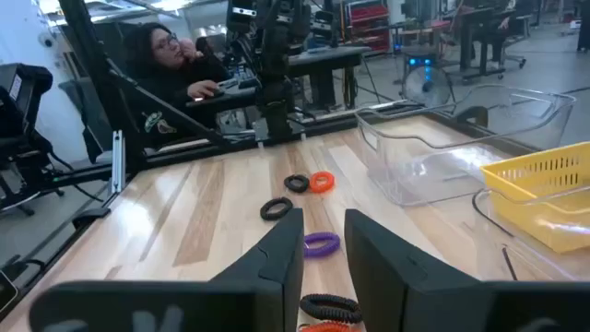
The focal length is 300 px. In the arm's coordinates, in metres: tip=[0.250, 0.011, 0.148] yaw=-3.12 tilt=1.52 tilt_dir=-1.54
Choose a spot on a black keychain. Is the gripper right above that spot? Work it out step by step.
Black keychain: pixel (267, 216)
Where the gripper would land: below the picture
Gap right in the picture ≈ -0.076 m
Gap up in the picture ≈ 0.277 m
Picture right, in the arm's axes = (cos(yaw), sin(yaw)) = (cos(-3.12), sin(-3.12)) = (-1.000, -0.022)
Picture up, in the arm's axes = (-sin(yaw), cos(yaw)) = (0.022, -1.000)
Move = gap right × picture right + gap up × picture up = -0.076 × (-1.000, -0.022) + 0.277 × (0.022, -1.000) = (0.082, -0.275) m
New position = tip + move = (0.250, 0.011) + (0.082, -0.275) = (0.332, -0.264) m
Length of the move = √(0.082² + (-0.275)²) = 0.287 m
Lined up (within 0.02 m)? 0.287 ≥ 0.02, so no
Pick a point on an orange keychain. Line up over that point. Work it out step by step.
Orange keychain: pixel (318, 187)
Where the gripper would land: below the picture
Gap right in the picture ≈ 0.001 m
Gap up in the picture ≈ 0.338 m
Picture right, in the arm's axes = (cos(yaw), sin(yaw)) = (cos(-3.12), sin(-3.12)) = (-1.000, -0.022)
Picture up, in the arm's axes = (-sin(yaw), cos(yaw)) = (0.022, -1.000)
Move = gap right × picture right + gap up × picture up = 0.001 × (-1.000, -0.022) + 0.338 × (0.022, -1.000) = (0.006, -0.338) m
New position = tip + move = (0.250, 0.011) + (0.006, -0.338) = (0.256, -0.327) m
Length of the move = √(0.006² + (-0.338)²) = 0.338 m
Lined up before the move (within 0.02 m)? 0.338 ≥ 0.02, so no
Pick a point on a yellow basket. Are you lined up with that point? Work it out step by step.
Yellow basket: pixel (549, 171)
Where the gripper would land: below the picture
Gap right in the picture ≈ 0.286 m
Gap up in the picture ≈ 0.244 m
Picture right, in the arm's axes = (cos(yaw), sin(yaw)) = (cos(-3.12), sin(-3.12)) = (-1.000, -0.022)
Picture up, in the arm's axes = (-sin(yaw), cos(yaw)) = (0.022, -1.000)
Move = gap right × picture right + gap up × picture up = 0.286 × (-1.000, -0.022) + 0.244 × (0.022, -1.000) = (-0.281, -0.250) m
New position = tip + move = (0.250, 0.011) + (-0.281, -0.250) = (-0.031, -0.239) m
Length of the move = √((-0.281)² + (-0.250)²) = 0.376 m
Lined up (within 0.02 m)? 0.376 ≥ 0.02, so no
